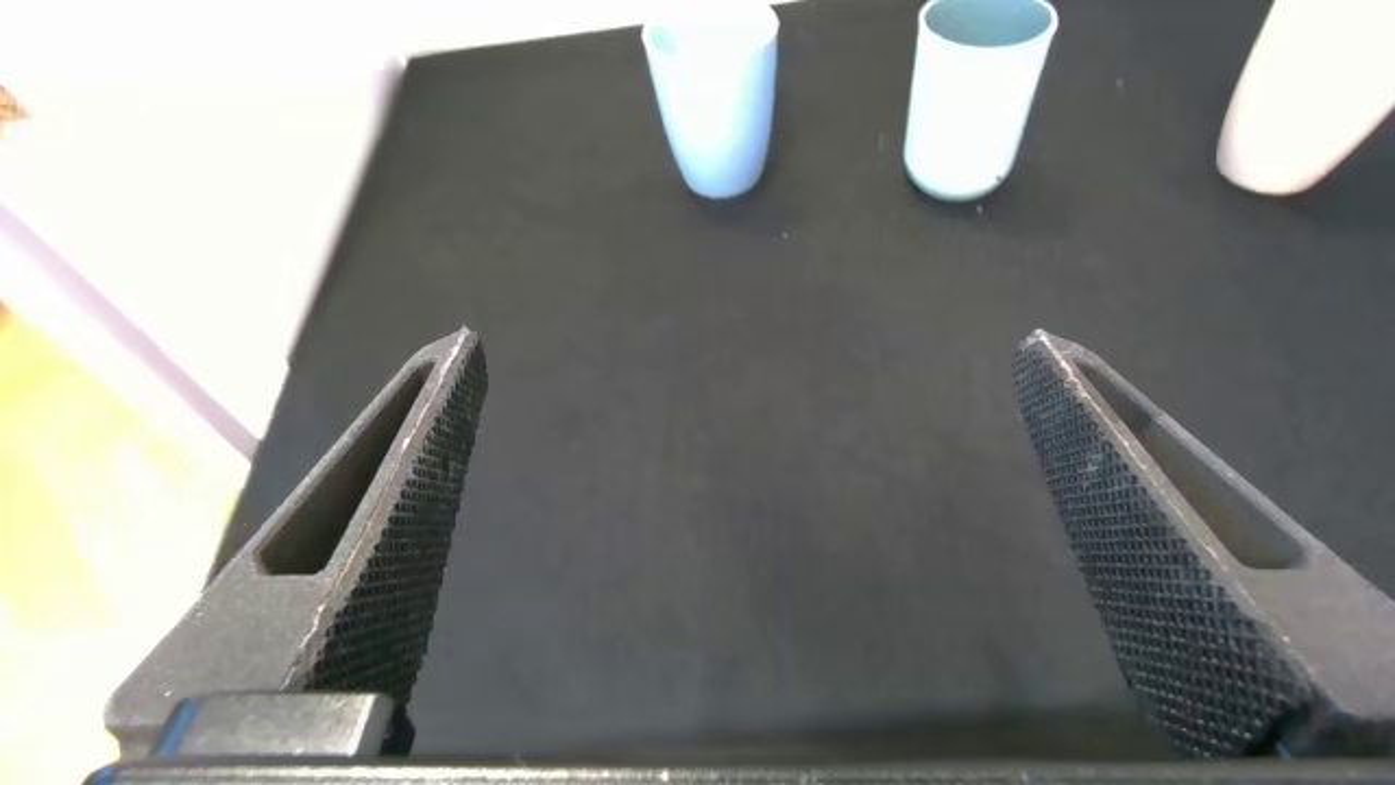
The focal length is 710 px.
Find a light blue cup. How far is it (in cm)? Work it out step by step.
Location: (713, 88)
Opposite edges: (657, 99), (772, 99)
Span in the image = 772 - 657 = 115 px
Real span: about 6.9 cm
Depth = focal length * real span / span in the image = 710 * 6.9 / 115 = 42.6 cm
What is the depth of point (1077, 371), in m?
0.107
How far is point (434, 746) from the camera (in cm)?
28.8
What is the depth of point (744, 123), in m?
0.420
